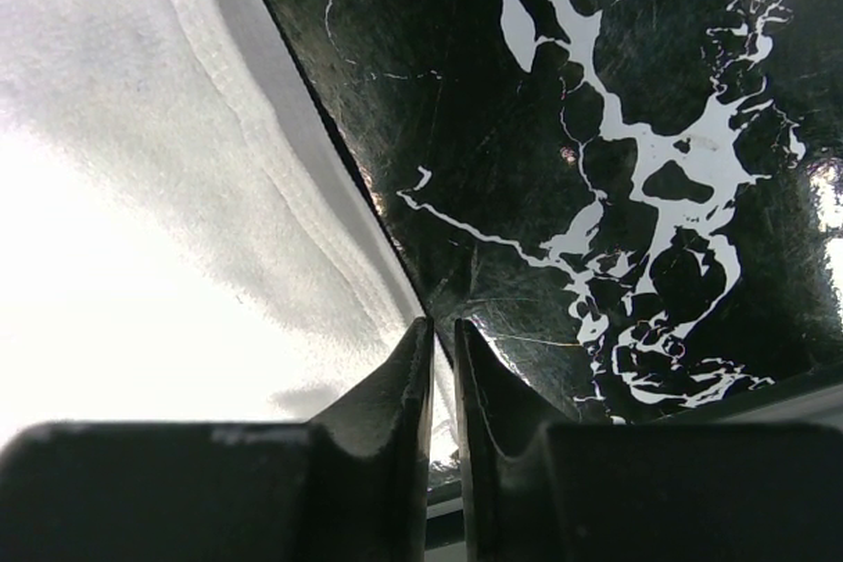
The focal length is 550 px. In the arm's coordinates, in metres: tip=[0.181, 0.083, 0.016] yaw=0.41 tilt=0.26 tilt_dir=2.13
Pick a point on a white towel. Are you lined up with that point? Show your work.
White towel: pixel (201, 269)
Spot straight below the gripper: (444, 308)
Gap right in the image ≈ -0.066 m
Gap up in the image ≈ 0.017 m
Image right, in the arm's axes = (cos(yaw), sin(yaw)) = (cos(0.41), sin(0.41)) = (0.917, 0.399)
Image up, in the arm's axes = (-sin(yaw), cos(yaw)) = (-0.399, 0.917)
Move = gap right × image right + gap up × image up = -0.066 × (0.917, 0.399) + 0.017 × (-0.399, 0.917) = (-0.067, -0.011) m
Goal = tip + move = (0.181, 0.083) + (-0.067, -0.011) = (0.114, 0.072) m
Length of the move = √((-0.067)² + (-0.011)²) = 0.068 m
Lined up (within 0.02 m)? 0.068 ≥ 0.02, so no
